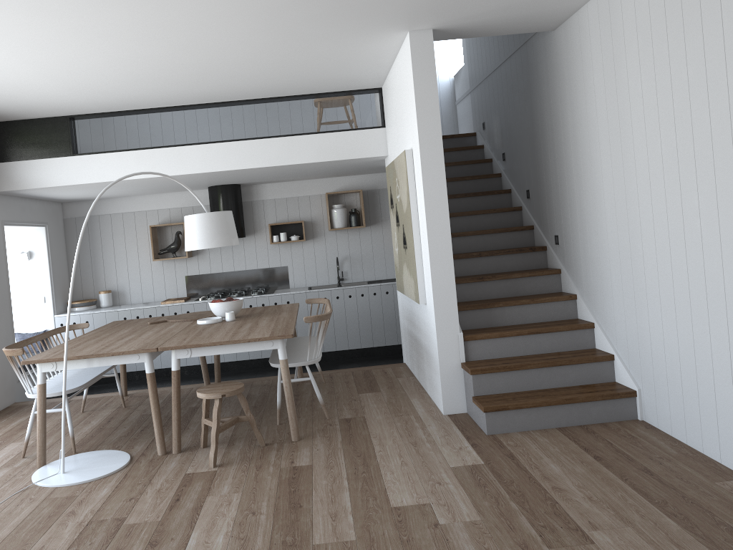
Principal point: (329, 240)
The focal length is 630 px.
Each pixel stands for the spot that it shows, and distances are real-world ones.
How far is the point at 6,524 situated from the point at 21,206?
4.40 m

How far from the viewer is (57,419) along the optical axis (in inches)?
222

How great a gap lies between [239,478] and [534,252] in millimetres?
3195

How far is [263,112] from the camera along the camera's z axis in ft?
21.2

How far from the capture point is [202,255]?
8269mm

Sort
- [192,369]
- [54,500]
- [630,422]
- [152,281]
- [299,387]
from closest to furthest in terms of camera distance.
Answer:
[54,500]
[630,422]
[299,387]
[192,369]
[152,281]

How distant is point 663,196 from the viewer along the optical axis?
3681mm

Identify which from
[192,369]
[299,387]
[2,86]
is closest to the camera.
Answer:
[2,86]

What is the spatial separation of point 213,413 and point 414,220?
2.10m

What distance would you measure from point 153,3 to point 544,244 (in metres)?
3.77

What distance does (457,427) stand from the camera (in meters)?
4.38

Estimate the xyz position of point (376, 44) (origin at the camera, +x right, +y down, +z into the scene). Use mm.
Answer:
(354, -1525, 4917)

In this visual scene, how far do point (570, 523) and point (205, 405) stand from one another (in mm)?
2452

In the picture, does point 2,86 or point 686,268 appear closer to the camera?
point 686,268

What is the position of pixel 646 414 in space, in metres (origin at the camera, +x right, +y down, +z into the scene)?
(2.06, 1.13, 4.12)

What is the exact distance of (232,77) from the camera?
5486mm

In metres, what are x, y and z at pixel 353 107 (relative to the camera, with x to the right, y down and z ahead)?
(0.23, -1.37, 6.49)

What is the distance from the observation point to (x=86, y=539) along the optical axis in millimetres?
3187

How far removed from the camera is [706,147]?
3249 mm

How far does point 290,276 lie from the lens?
27.3 ft

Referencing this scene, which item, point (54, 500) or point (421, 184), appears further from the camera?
point (421, 184)

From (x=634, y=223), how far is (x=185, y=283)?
5.75 m
